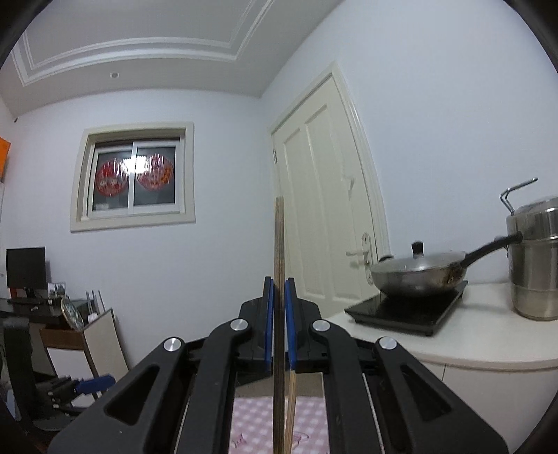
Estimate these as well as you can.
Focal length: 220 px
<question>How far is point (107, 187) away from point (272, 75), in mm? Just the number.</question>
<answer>1706</answer>
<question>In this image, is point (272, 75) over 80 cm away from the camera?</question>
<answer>Yes</answer>
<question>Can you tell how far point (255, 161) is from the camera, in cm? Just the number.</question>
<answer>173.3</answer>
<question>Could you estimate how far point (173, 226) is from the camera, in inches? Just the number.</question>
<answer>54.9</answer>
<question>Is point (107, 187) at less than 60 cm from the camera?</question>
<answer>No</answer>
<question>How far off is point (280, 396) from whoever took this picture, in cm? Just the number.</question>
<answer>8.6</answer>
